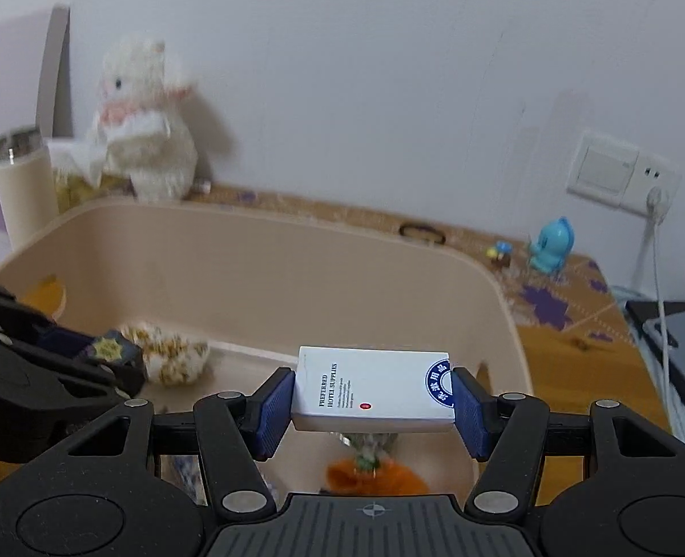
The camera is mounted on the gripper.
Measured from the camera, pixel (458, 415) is 4.7 in away.
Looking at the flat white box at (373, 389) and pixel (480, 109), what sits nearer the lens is the flat white box at (373, 389).
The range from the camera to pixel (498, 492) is 2.3 in.
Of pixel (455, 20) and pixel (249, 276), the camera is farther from pixel (455, 20).
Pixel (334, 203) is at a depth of 22.9 in.
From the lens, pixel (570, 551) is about 1.7 in away.
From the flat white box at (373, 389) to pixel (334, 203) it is 18.6 in.
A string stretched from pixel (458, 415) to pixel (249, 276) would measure 8.3 in.
